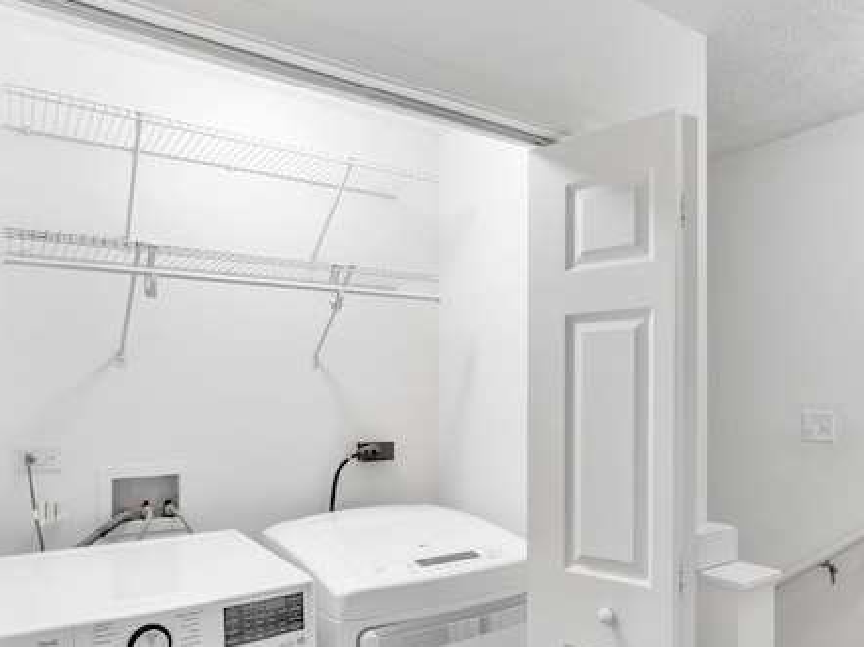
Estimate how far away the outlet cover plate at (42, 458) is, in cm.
192.7
